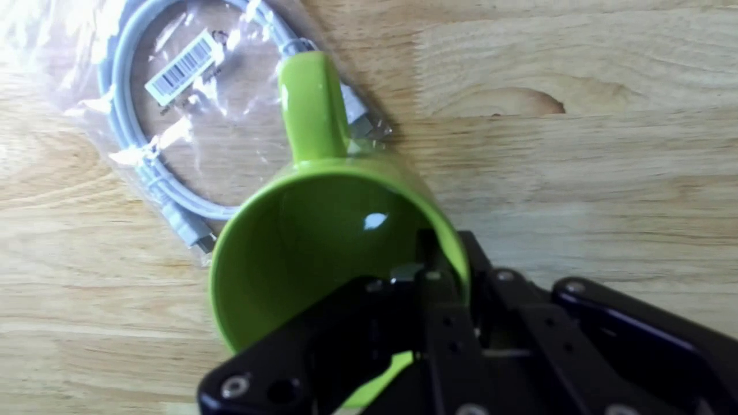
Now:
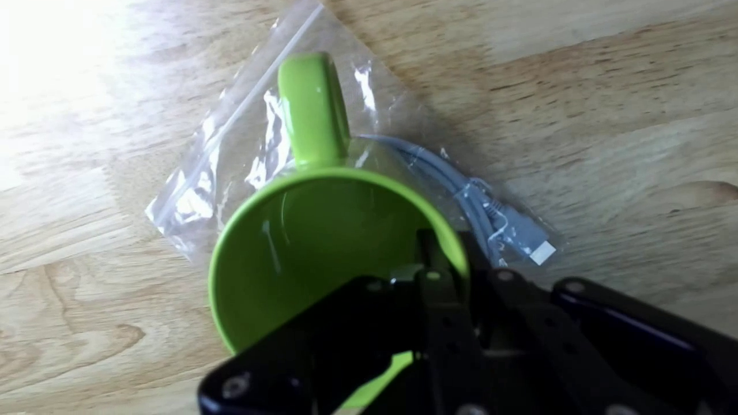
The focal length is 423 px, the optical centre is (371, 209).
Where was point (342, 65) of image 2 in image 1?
out of view
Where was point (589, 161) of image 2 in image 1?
[420, 46]
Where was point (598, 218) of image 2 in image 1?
[423, 109]
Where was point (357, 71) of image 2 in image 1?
out of view
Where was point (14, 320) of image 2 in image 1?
out of view
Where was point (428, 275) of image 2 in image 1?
on the gripper
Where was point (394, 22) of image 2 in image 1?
out of view
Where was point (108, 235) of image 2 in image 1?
out of view
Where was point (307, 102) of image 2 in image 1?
moved
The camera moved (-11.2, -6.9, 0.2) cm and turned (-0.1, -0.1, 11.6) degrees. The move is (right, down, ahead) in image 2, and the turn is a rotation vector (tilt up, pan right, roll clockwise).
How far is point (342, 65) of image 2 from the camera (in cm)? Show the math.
Match in image 1: out of view, so can't triangulate
Depth ≈ 22.5 cm
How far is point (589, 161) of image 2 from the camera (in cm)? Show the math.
Match in image 1: (420, 46)
Lens distortion: small
Without the rotation = (420, 46) rotated by (0.1, 0.1, -11.6) degrees = (387, 39)
Disparity in x = 387 - 589 = -202 px
Pixels from centre = 387 - 371 = 16 px
Depth = (focal length * move right - pixels from centre * move ahead) / disparity = (423 * (-11.2) - 16 * 0.2) / (-202) = (-4737.6 - 3.2) / (-202) = -4740.8 / (-202) = 23.5 cm
